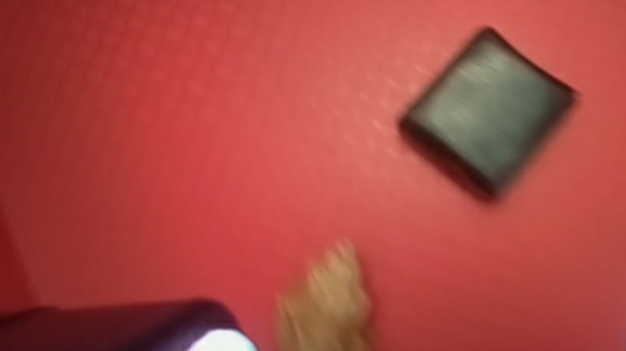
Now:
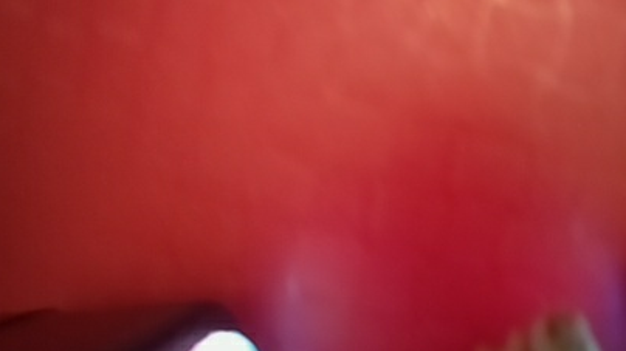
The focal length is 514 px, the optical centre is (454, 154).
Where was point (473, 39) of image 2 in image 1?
[298, 156]
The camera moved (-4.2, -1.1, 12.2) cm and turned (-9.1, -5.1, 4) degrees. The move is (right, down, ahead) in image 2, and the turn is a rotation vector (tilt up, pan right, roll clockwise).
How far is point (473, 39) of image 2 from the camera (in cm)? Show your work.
Same point in image 1: (298, 156)
Lens distortion: small
Corrected for the turn = (298, 156) rotated by (9.1, 5.1, -4) degrees = (343, 84)
Shift in x = 343 - 473 = -130 px
Pixels from centre = 343 - 454 = -111 px
Depth = (focal length × move right - pixels from centre × move ahead) / shift = (514 × (-4.2) - (-111) × 12.2) / (-130) = (-2158.8 - (-1354.2)) / (-130) = -804.6 / (-130) = 6.2 cm
